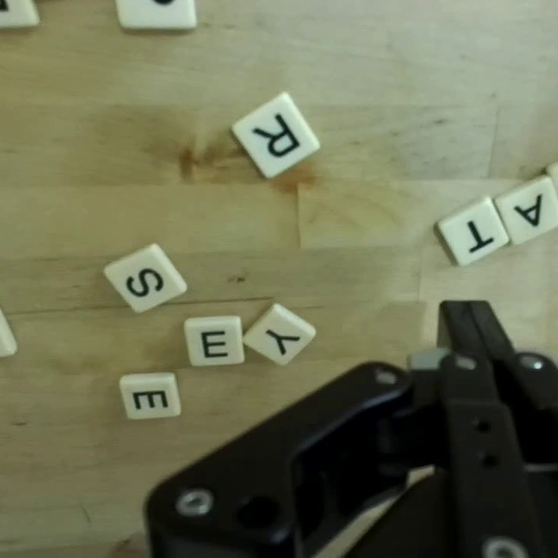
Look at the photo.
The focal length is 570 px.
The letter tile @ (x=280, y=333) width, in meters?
I'd say 0.019 m.
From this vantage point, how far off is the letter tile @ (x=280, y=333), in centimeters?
Its depth is about 19.8 cm.
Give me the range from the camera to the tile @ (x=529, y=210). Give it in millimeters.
186 mm, roughly.
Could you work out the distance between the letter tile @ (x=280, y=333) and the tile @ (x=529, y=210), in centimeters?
About 9.4 cm.
